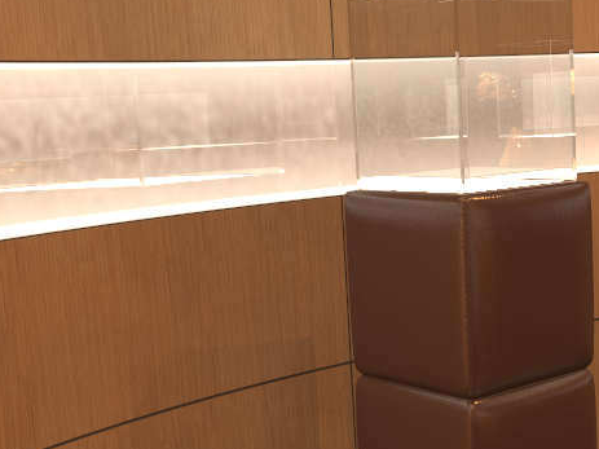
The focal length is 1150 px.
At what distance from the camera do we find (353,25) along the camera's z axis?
292cm

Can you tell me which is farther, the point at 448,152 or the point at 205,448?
the point at 205,448

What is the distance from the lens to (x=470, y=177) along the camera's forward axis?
8.73 ft

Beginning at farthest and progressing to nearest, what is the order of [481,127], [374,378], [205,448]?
[205,448]
[374,378]
[481,127]

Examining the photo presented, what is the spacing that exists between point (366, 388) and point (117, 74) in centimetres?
102

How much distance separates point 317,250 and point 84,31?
96 centimetres

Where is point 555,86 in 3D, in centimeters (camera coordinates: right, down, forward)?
(63, -34, 281)

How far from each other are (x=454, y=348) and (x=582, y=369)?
0.45m

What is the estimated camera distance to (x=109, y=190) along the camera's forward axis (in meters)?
2.96

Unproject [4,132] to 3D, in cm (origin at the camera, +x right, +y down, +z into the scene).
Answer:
(-67, -21, 272)

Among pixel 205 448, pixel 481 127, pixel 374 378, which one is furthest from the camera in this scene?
pixel 205 448

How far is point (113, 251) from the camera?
9.73 feet

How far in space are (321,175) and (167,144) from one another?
0.54 meters

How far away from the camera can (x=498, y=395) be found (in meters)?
2.73

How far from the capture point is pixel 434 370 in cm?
274

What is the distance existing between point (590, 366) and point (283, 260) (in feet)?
4.18

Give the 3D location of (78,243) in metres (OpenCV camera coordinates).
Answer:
(-0.54, 0.05, 2.88)

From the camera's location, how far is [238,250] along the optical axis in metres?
3.25

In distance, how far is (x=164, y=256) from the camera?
308 centimetres

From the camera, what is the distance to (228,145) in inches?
127

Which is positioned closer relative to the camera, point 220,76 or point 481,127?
point 481,127

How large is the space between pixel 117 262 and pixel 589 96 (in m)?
1.78

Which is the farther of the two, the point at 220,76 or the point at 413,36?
the point at 220,76
